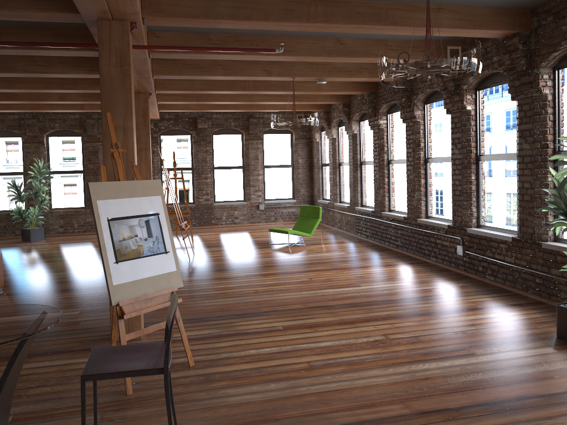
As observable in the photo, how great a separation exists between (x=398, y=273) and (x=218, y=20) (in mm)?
4566

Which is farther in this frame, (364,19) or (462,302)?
(462,302)

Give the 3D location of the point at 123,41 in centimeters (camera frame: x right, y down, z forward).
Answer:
(-153, -141, 467)

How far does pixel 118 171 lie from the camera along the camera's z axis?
402cm

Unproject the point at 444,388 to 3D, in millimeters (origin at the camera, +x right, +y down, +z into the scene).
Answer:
(1169, 1443, 3565)

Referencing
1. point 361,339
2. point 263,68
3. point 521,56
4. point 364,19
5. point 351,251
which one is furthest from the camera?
point 351,251

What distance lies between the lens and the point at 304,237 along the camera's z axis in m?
11.6

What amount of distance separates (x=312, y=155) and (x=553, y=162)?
365 inches

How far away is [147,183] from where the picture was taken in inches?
165

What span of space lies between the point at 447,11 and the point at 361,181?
622 centimetres

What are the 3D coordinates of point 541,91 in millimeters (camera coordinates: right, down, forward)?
(2951, -1132, 5617)

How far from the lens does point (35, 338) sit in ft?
16.1

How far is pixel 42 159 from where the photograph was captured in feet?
42.9

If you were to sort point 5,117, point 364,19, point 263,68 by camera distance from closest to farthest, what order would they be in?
point 364,19 → point 263,68 → point 5,117

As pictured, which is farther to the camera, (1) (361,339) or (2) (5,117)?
(2) (5,117)

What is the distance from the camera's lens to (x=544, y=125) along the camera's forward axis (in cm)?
567

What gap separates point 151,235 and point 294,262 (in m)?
4.67

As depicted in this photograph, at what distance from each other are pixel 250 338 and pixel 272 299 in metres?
1.40

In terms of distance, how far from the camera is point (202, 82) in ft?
30.1

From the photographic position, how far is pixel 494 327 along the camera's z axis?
15.9ft

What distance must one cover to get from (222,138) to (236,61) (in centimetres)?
655

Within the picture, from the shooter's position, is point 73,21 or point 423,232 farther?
point 423,232

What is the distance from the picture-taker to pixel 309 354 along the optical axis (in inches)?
169
